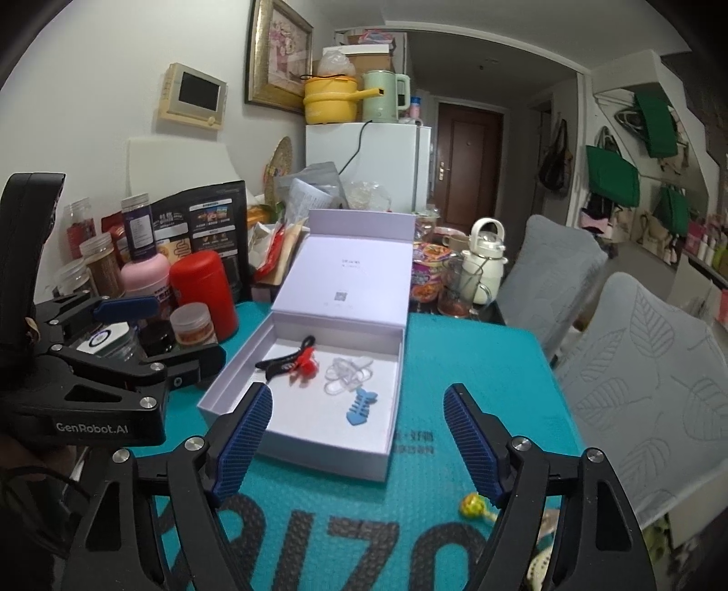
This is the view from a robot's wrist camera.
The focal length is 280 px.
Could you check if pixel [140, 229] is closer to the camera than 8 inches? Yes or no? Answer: No
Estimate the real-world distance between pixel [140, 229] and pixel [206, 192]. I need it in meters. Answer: Roughly 0.148 meters in a straight line.
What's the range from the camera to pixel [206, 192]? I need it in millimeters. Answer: Depth: 445 millimeters.
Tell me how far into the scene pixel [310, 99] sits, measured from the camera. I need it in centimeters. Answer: Close to 86.5 centimeters.
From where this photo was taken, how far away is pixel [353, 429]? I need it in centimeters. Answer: Looks like 32.2 centimeters.
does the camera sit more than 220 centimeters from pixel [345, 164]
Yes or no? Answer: No
